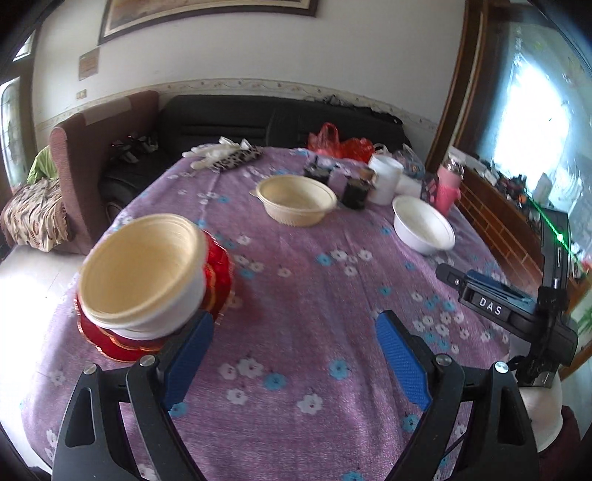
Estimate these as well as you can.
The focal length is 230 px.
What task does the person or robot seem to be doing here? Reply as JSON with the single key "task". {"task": "handling or sorting bowls on a table"}
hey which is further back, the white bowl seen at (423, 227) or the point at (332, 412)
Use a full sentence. Of the white bowl seen at (423, 227) and the point at (332, 412), the camera is farther from the white bowl seen at (423, 227).
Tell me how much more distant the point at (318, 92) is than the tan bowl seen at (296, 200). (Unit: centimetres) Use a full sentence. The depth gap between the tan bowl seen at (296, 200) and the farther point at (318, 92) is 93.6 cm.
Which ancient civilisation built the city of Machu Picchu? The Inca
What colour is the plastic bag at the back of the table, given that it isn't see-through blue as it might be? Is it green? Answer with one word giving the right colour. Red
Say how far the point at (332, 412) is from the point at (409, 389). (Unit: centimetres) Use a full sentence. In the real scene, the point at (332, 412) and the point at (409, 389) are separated by 16.1 cm, point to point.
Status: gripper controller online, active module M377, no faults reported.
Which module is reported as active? Module M377
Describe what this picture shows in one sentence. A gripper with two blue-padded fingers is held over a table with a flowered purple cloth, on which there are several bowls, a red bag and other household items, with a dark sofa behind.
